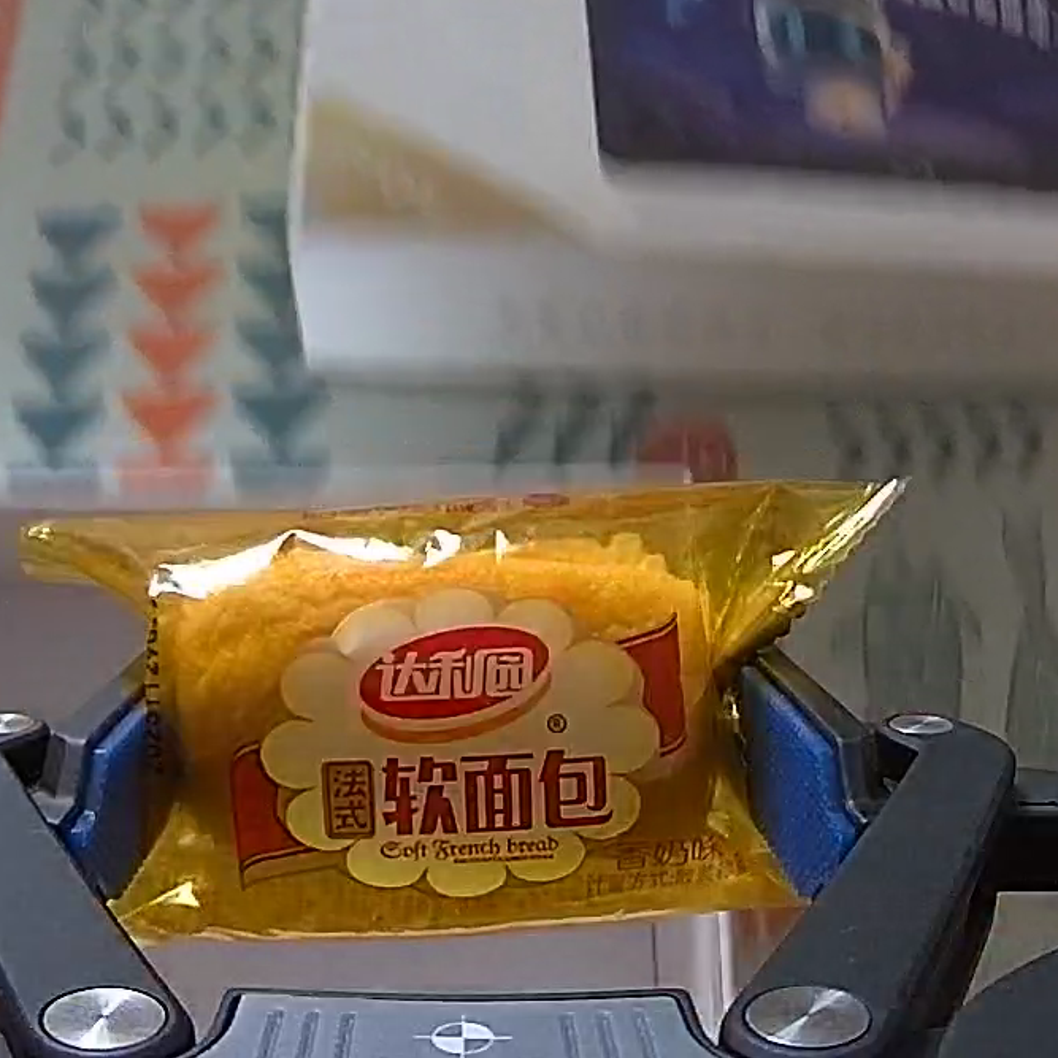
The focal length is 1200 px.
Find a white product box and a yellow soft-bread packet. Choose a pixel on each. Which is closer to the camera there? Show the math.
White product box: at (681, 73), depth ≈ 28.0 cm
Yellow soft-bread packet: at (452, 711), depth ≈ 11.5 cm
Depths: 11.5 < 28.0
Answer: yellow soft-bread packet
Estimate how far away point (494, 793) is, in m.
0.114
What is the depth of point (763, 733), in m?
0.112
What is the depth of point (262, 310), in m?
0.328
